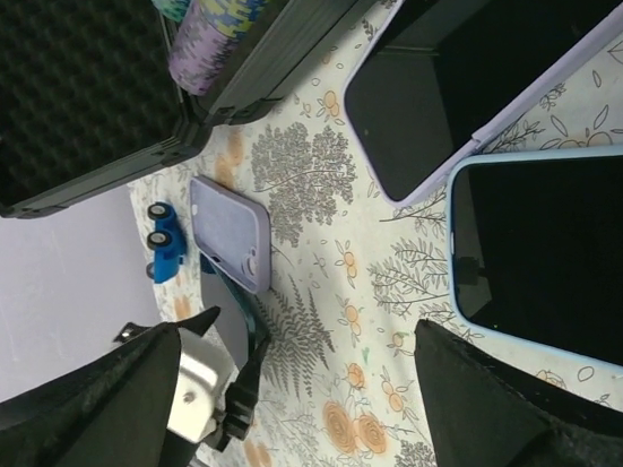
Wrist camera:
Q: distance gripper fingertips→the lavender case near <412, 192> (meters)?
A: 0.112 m
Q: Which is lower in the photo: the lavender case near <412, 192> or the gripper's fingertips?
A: the gripper's fingertips
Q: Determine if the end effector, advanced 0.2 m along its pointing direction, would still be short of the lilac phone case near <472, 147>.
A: no
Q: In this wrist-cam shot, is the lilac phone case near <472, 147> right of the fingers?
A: yes
